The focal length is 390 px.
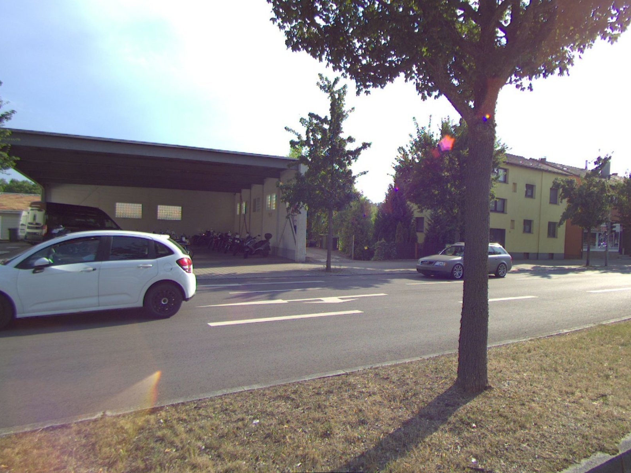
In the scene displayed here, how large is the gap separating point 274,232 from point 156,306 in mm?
16614

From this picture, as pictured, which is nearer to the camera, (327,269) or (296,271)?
(296,271)

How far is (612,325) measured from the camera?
6046 millimetres

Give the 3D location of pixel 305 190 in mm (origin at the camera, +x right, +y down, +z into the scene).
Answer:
(-410, -1907, 16797)

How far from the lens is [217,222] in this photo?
37359 mm

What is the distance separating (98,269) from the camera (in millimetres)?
6584

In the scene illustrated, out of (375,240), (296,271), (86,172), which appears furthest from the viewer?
(86,172)

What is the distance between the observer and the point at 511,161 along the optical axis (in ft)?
96.4

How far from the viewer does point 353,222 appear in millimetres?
26227

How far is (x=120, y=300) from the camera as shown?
6718 millimetres

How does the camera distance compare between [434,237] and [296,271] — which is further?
[434,237]

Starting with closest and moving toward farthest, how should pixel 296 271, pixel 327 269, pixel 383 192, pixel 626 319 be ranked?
pixel 626 319
pixel 296 271
pixel 327 269
pixel 383 192

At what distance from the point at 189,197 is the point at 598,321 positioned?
113 ft

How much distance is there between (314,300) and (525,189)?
2858 cm

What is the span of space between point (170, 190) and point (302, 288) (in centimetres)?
2849

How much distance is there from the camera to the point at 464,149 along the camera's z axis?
3245mm

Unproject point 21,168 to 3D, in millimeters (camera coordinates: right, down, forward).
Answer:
(-16610, -3679, 22535)

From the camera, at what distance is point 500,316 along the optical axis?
7.24 metres

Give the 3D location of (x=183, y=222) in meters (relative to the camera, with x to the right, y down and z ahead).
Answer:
(-12.11, -1.25, 36.12)

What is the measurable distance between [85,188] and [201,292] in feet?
102

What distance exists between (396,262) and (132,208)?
24.7m

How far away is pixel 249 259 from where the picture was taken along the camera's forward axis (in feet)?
63.4

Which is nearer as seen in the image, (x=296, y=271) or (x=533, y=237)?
(x=296, y=271)
